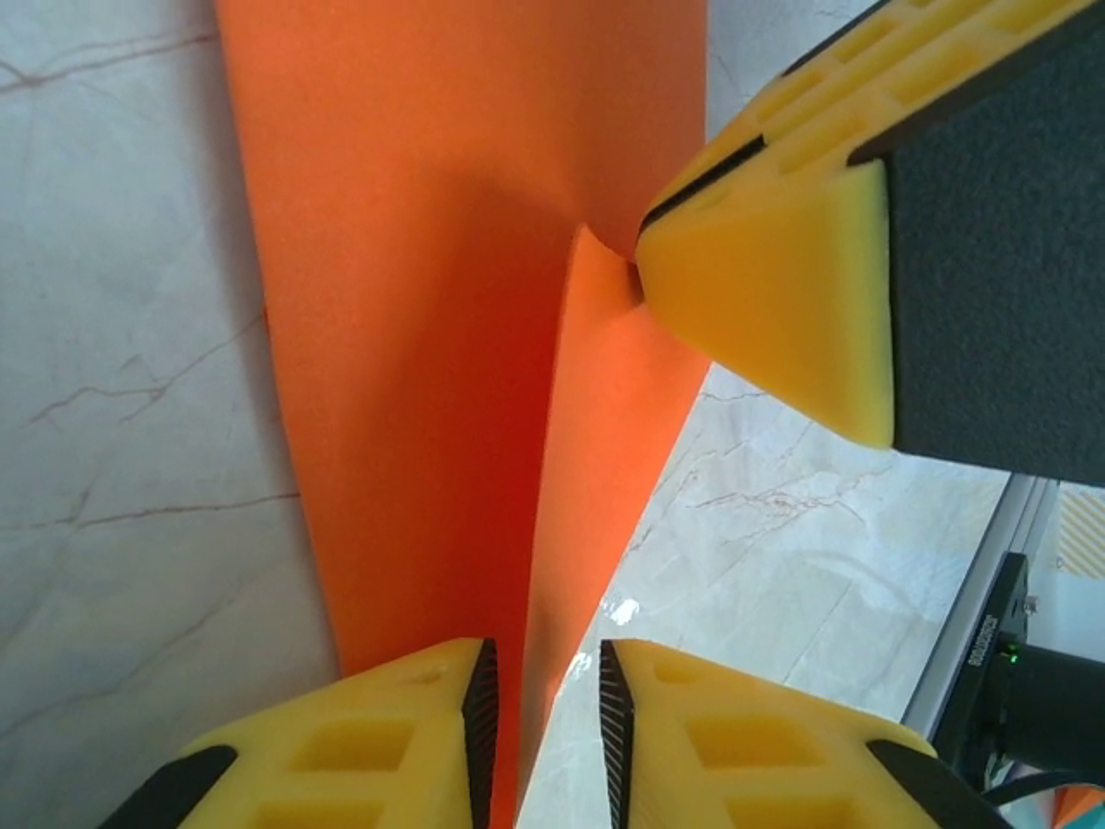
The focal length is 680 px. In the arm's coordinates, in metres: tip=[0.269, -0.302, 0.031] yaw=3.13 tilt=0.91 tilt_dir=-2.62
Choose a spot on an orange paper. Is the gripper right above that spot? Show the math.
Orange paper: pixel (486, 413)
Spot straight below the gripper: (483, 649)
Offset right in the picture ≈ 0.000 m
Offset up in the picture ≈ 0.036 m
Picture right, in the arm's axes = (cos(yaw), sin(yaw)) = (cos(3.13), sin(3.13)) = (-1.000, 0.012)
Picture up, in the arm's axes = (-sin(yaw), cos(yaw)) = (-0.012, -1.000)
Move = offset right × picture right + offset up × picture up = 0.000 × (-1.000, 0.012) + 0.036 × (-0.012, -1.000) = (0.000, -0.036) m
New position = tip + move = (0.269, -0.302) + (0.000, -0.036) = (0.269, -0.338) m
Distance to move = √(0.000² + (-0.036)²) = 0.036 m
Lined up (within 0.02 m)? 0.036 ≥ 0.02, so no
